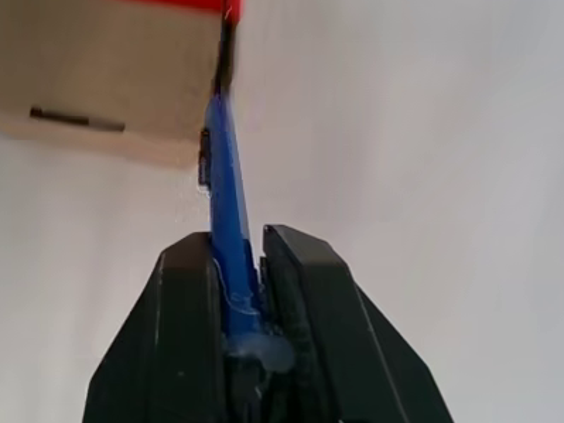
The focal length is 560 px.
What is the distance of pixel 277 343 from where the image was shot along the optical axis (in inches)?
2.75

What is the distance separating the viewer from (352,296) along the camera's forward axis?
7.3 centimetres

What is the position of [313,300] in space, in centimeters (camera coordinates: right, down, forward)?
(0.4, 1.1, 7.0)

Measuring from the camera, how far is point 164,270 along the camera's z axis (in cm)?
7.4

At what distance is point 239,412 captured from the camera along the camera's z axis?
6.5 cm

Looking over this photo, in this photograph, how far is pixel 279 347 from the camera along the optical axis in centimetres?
6.9

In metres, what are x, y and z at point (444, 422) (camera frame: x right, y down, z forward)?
(0.017, 0.023, 0.063)

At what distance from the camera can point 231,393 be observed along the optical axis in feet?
0.21

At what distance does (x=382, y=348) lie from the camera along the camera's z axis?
68mm

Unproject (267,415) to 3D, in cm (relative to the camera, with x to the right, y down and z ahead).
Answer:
(-0.2, 2.4, 6.6)

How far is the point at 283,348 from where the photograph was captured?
69mm

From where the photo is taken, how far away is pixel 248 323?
7.3cm
